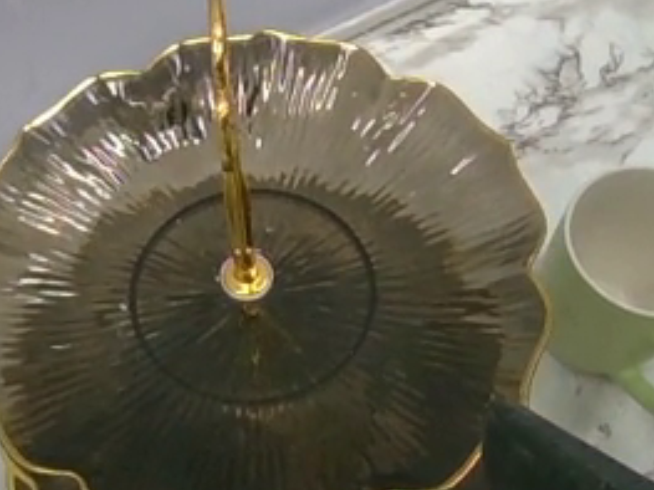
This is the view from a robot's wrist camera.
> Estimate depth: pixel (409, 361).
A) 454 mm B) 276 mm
B
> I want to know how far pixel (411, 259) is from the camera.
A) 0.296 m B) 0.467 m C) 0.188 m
A
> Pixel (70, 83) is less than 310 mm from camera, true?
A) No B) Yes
A
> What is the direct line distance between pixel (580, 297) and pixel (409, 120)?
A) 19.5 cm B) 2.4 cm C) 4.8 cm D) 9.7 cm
A
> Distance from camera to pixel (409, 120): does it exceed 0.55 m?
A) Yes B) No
B
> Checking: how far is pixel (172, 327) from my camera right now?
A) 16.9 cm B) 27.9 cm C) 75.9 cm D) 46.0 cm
B
